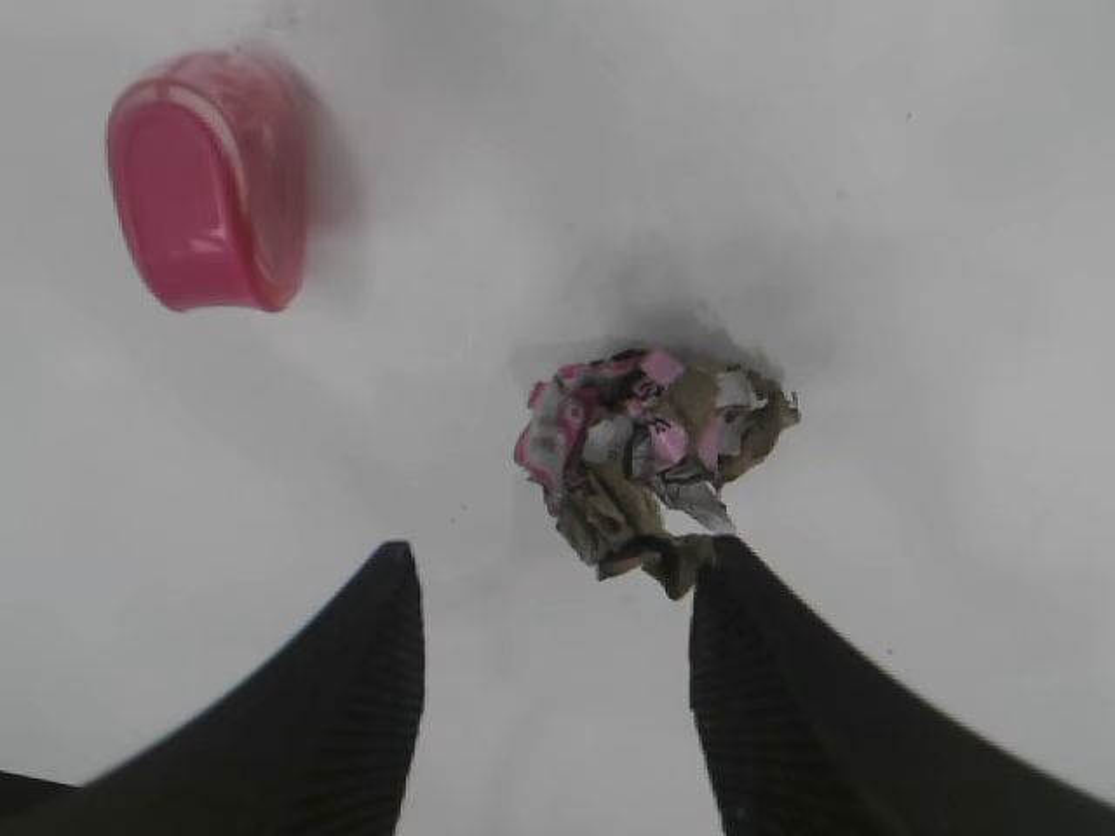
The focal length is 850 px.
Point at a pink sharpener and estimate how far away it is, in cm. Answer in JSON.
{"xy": [213, 180], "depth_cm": 12.0}
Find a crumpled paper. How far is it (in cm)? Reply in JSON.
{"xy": [648, 455], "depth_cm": 15.7}
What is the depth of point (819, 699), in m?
0.08
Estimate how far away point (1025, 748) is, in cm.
20.6
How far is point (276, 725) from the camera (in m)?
0.07
